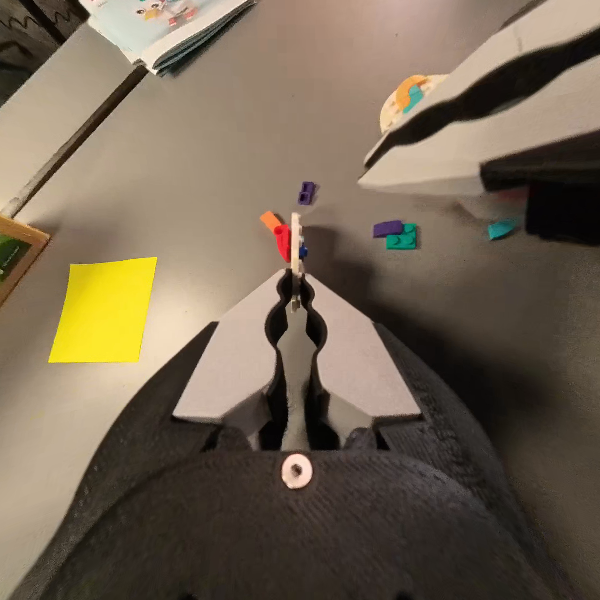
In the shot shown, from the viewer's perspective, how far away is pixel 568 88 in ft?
0.24

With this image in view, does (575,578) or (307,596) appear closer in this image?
(307,596)

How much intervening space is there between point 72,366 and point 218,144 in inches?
8.00

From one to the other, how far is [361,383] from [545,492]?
11.2 centimetres

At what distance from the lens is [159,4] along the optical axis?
10.34 inches

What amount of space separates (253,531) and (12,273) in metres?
0.29

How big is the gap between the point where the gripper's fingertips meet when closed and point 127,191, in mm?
182

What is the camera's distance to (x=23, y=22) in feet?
6.60

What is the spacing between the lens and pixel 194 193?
0.659ft

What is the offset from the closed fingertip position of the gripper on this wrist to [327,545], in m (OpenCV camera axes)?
(0.004, 0.055, -0.111)

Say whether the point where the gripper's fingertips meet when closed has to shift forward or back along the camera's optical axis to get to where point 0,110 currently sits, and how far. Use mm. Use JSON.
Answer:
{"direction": "forward", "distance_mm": 153}

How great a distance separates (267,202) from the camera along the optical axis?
0.601 ft

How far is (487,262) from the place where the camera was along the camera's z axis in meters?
0.14

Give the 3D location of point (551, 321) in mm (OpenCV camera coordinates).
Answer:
(125, 10, 125)

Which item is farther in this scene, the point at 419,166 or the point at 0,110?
the point at 0,110

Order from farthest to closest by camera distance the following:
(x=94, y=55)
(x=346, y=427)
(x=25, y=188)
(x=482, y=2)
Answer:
(x=94, y=55) → (x=25, y=188) → (x=482, y=2) → (x=346, y=427)

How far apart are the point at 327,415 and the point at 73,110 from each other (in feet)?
1.31

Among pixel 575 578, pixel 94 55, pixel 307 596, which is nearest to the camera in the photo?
pixel 307 596

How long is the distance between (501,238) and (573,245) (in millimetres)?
32

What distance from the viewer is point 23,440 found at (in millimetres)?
172

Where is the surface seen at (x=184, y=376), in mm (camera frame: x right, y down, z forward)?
(-34, 22, 74)

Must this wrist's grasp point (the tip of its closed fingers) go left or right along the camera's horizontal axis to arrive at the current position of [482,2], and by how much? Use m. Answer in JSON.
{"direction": "right", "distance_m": 0.136}

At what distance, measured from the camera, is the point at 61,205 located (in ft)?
0.76

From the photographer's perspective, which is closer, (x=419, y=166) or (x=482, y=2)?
(x=419, y=166)

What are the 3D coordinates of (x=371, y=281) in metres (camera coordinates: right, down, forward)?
(0.043, -0.011, 0.151)

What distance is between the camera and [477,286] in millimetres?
137

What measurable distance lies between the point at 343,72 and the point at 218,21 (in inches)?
5.82
